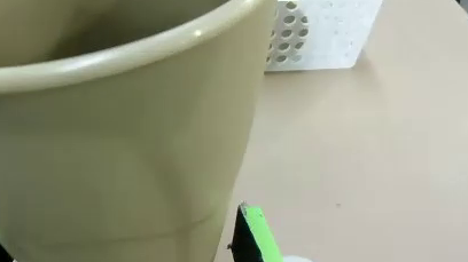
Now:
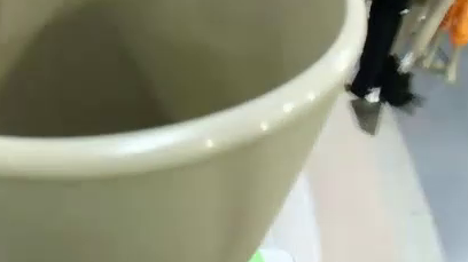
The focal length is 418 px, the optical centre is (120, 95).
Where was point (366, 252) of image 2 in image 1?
[455, 48]
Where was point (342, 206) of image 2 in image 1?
[407, 7]
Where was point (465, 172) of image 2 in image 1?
out of view
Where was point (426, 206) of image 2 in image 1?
out of view
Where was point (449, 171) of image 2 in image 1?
out of view
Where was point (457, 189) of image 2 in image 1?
out of view
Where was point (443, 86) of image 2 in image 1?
out of view
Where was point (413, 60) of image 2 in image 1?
out of view
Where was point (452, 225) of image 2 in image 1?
out of view
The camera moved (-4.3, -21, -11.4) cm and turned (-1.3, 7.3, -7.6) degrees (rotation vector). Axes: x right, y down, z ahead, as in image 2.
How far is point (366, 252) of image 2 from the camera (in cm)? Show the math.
In image 1: (455, 48)
Lens distortion: too large to triangulate
Depth ≈ 43.8 cm
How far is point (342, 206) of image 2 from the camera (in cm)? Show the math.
In image 1: (407, 7)
Lens distortion: too large to triangulate
Depth ≈ 49.1 cm
